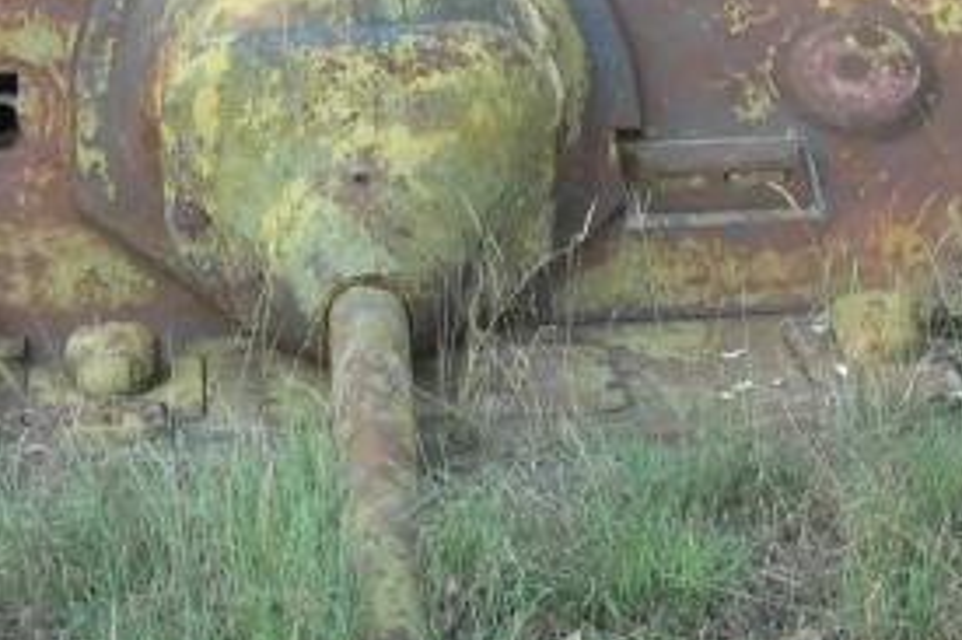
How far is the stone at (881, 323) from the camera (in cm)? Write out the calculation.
Endpoints: (830, 326), (920, 326)
True size ≈ 15.7 cm
Size in pixels = 920 - 830 = 90 px
Focal length ≈ 2440 px
Distance = focal length · true size / size in pixels = 2440 · 15.7 / 90 = 425.6 cm
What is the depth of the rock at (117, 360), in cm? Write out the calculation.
Endpoints: (64, 359), (161, 359)
True size ≈ 16.8 cm
Size in pixels = 161 - 64 = 97 px
Distance = focal length · true size / size in pixels = 2440 · 16.8 / 97 = 422.6 cm
